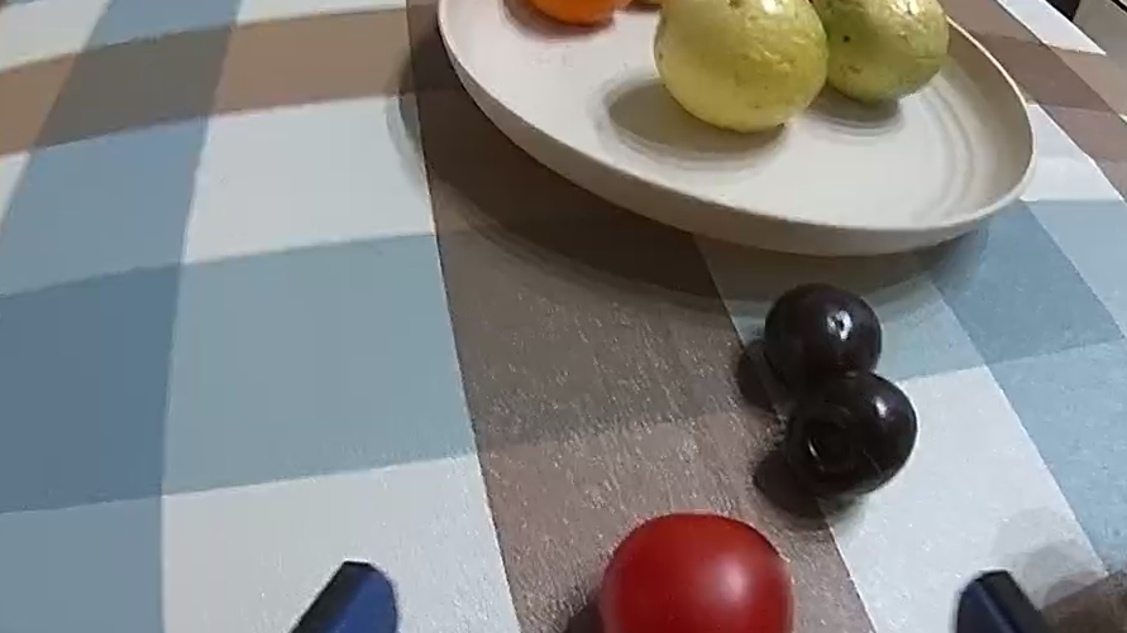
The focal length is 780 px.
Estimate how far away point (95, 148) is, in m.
0.193
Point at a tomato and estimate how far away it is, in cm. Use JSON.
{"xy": [696, 626], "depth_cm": 11.8}
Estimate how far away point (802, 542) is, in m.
0.164
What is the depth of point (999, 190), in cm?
23.3
